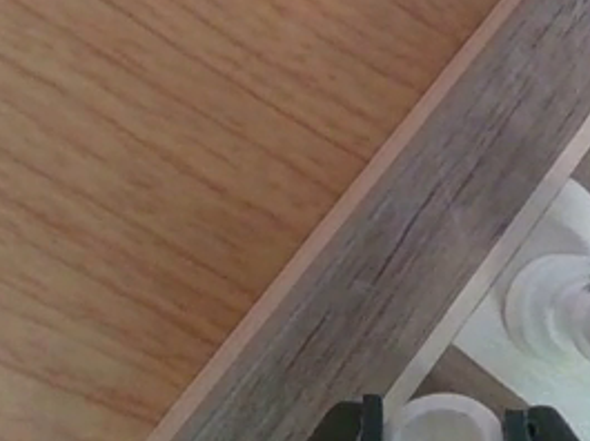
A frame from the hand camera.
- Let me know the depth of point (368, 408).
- 9.3 cm
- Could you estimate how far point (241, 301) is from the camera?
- 14.3 cm
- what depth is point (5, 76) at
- 14.0 cm
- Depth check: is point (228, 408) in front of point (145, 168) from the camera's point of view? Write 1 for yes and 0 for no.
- 1
